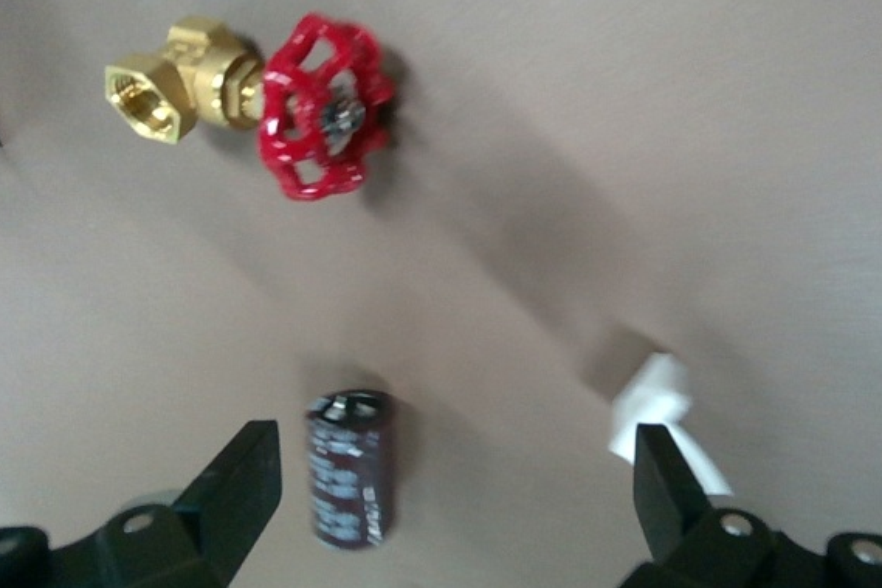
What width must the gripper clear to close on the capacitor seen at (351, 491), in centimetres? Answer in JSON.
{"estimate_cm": 2.8}
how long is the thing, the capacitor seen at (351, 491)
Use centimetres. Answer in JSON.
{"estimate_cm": 5.2}
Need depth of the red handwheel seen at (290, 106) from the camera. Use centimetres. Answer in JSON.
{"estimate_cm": 14.9}
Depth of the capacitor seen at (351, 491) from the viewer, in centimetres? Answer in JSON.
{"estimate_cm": 19.7}
